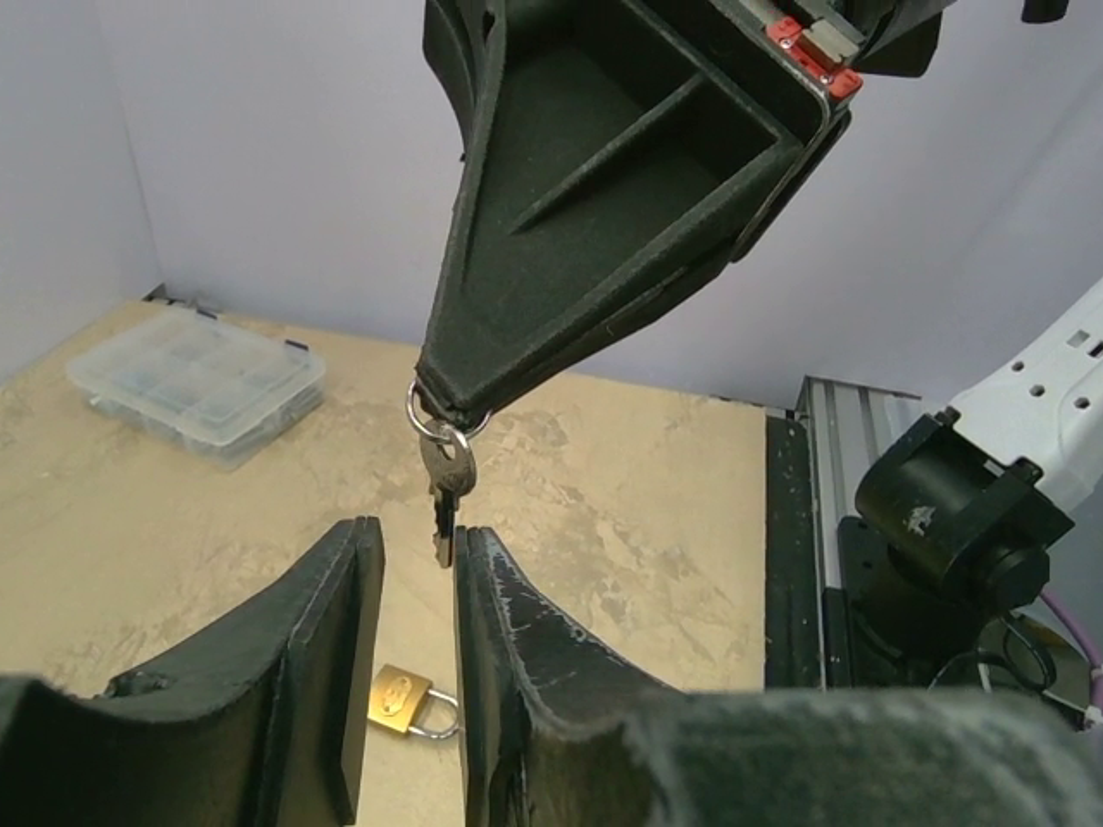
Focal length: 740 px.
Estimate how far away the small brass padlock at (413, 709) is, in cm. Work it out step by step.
True span ≈ 3.4 cm
Opposite edges: (404, 735), (425, 678)
Span in the image = √((425 - 404)² + (735 - 678)²) = 61 px
Distance = focal length × true span / span in the image = 740 × 3.4 / 61 = 41.2 cm
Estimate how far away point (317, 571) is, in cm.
11.0
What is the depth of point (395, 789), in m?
0.39
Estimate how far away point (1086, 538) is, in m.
0.54
